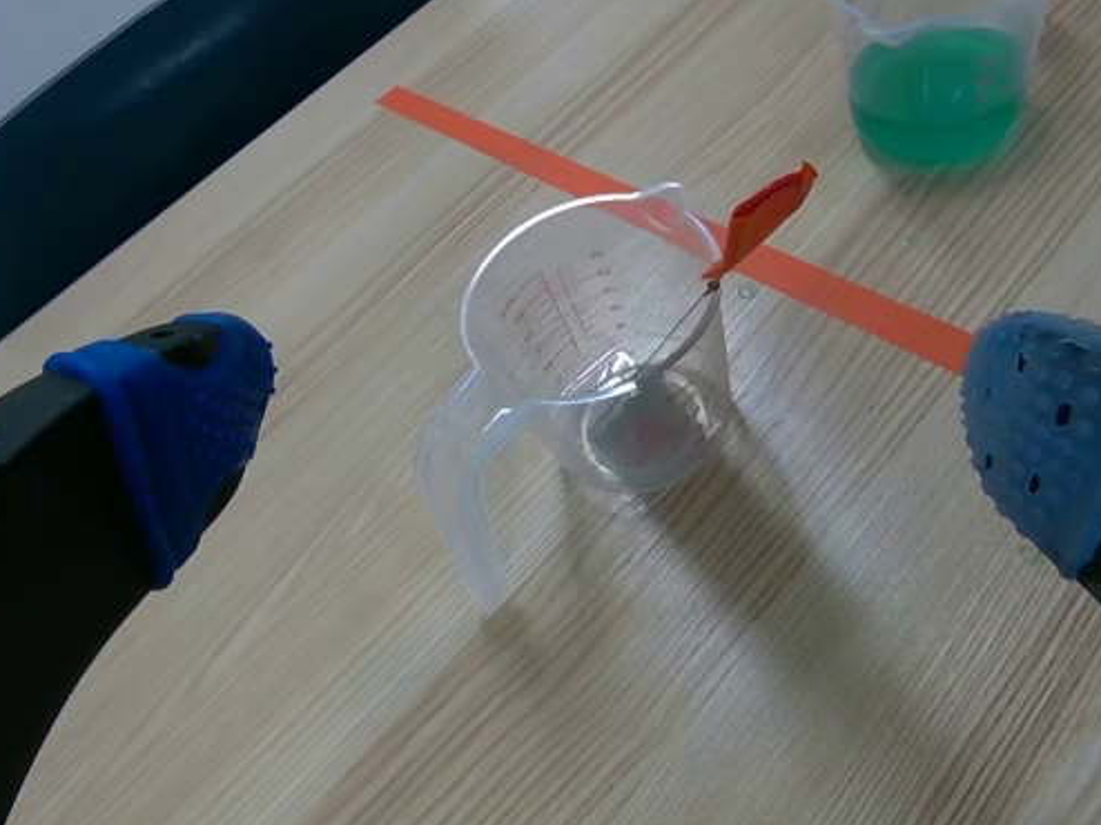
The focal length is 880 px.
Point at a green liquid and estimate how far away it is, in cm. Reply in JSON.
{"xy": [934, 99], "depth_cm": 37.5}
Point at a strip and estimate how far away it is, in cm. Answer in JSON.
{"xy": [930, 337], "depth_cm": 34.5}
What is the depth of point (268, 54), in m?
0.639
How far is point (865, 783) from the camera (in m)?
0.256
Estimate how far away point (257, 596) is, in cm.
36.5
